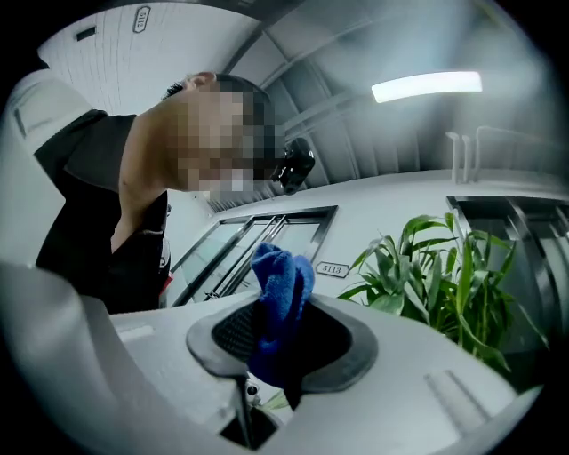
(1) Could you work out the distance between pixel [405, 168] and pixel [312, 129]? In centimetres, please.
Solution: 137.4 cm
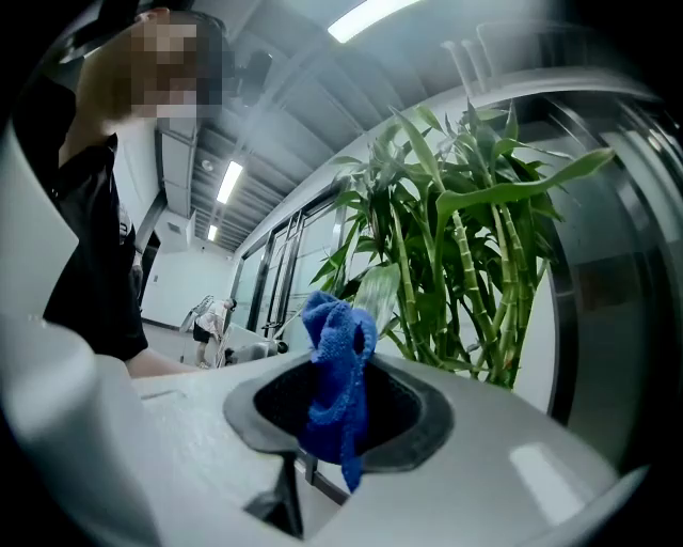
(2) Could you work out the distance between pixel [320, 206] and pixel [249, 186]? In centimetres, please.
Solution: 190.0 cm
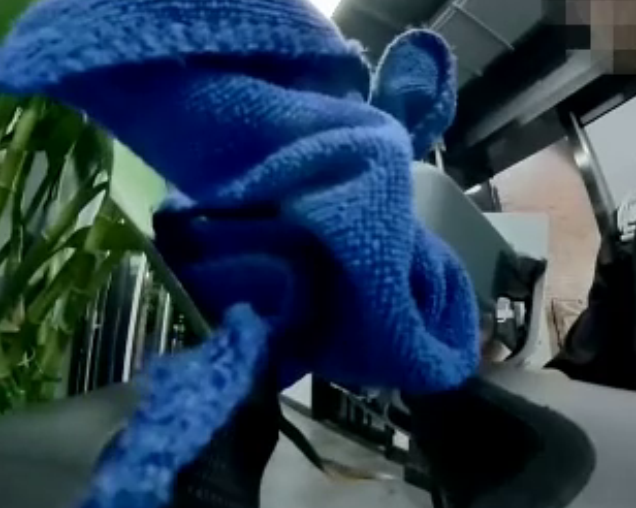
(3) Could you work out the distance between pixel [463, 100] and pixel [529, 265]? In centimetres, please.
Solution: 268.5 cm
